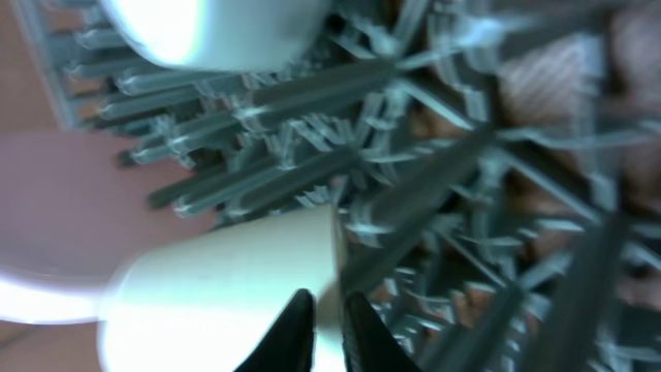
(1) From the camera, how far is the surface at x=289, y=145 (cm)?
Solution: Looks like 22.4 cm.
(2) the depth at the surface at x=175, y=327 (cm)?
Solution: Roughly 10.5 cm from the viewpoint.
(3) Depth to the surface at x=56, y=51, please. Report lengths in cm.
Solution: It's roughly 28.1 cm from the lens.
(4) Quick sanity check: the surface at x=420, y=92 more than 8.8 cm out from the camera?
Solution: yes
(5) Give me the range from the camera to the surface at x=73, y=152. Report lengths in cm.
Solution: About 23.6 cm.
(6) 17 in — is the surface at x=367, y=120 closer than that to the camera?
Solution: yes
